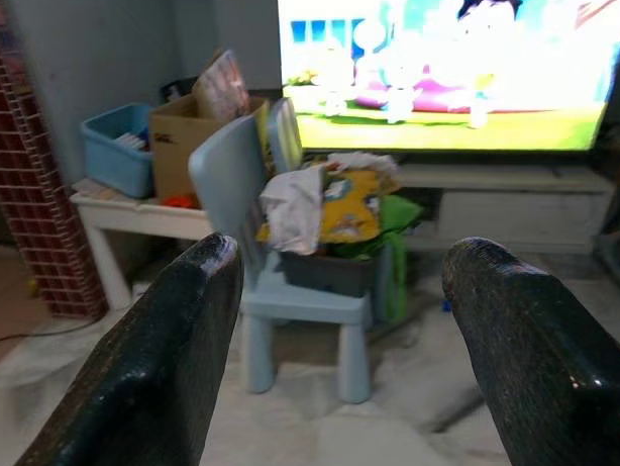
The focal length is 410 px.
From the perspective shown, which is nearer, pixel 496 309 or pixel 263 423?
pixel 496 309

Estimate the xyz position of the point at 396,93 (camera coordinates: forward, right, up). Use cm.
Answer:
(150.2, 31.6, 51.2)

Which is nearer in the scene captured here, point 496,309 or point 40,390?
point 496,309

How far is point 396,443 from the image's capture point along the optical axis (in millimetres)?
921

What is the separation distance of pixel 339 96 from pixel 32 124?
0.980 meters

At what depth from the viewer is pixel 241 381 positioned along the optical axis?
1.054m

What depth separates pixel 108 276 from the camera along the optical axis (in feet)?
4.246

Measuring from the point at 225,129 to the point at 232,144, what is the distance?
0.036 m

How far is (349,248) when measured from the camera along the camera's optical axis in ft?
3.013

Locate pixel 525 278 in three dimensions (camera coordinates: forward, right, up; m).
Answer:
(0.074, 0.039, -0.008)

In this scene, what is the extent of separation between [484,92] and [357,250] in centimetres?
93.1

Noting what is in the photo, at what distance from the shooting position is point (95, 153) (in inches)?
47.41

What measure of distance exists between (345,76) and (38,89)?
0.963 meters

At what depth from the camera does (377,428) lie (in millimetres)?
953

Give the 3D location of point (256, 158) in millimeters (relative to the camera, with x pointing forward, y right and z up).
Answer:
(1030, -134, 188)

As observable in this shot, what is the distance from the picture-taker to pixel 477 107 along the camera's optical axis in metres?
1.492

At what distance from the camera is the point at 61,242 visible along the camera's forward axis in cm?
117.0

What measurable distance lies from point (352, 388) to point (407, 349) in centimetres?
24.1

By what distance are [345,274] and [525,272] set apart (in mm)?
839

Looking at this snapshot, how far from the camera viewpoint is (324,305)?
0.927 metres
